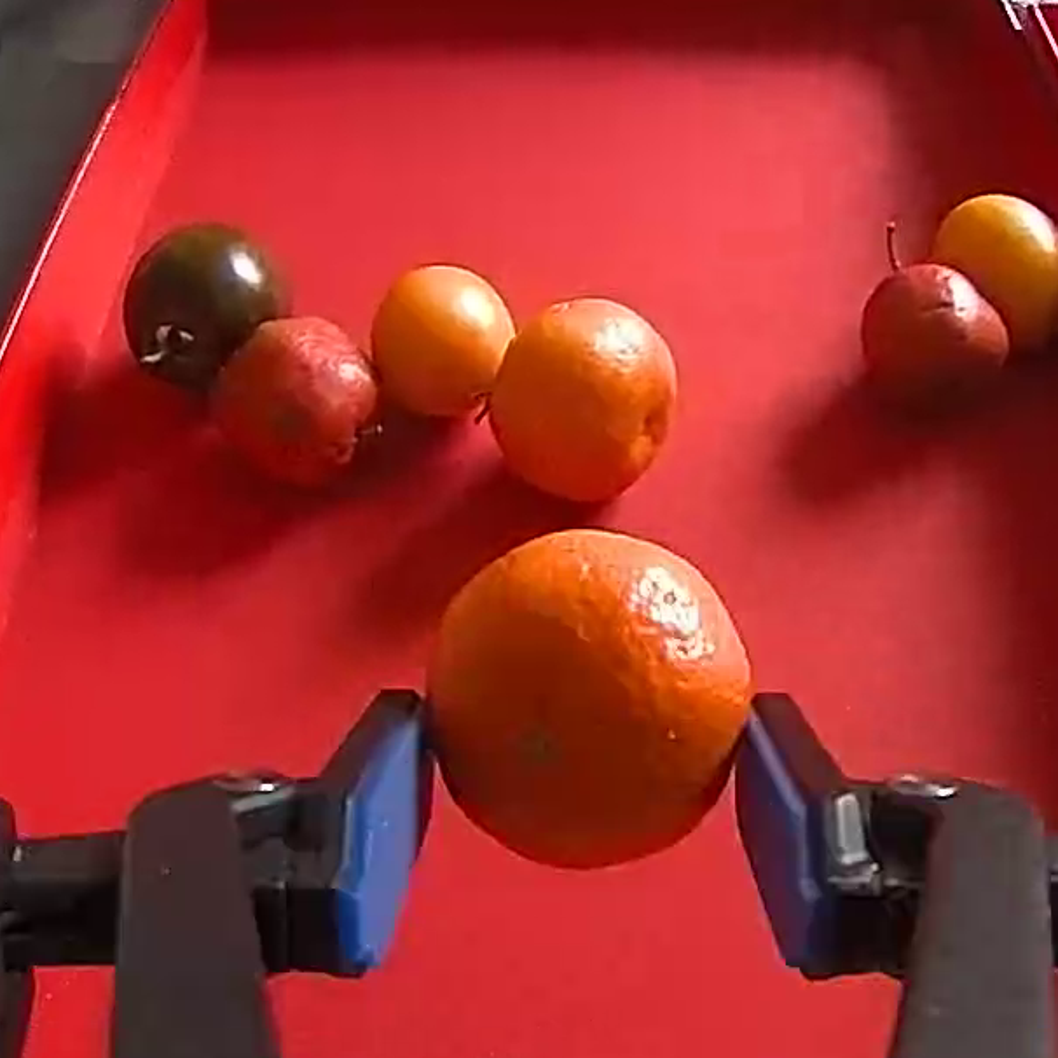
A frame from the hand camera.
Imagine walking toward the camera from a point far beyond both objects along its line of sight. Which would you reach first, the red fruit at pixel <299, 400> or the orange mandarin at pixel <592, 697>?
The red fruit.

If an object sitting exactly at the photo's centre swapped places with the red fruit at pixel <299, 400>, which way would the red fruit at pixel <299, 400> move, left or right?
Right.

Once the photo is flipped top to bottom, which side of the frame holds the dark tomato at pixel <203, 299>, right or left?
Left.

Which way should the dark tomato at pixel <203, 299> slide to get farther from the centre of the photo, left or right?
Left.

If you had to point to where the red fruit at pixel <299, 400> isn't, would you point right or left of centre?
Right.

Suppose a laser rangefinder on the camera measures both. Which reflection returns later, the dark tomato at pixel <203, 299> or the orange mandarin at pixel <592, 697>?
The dark tomato.

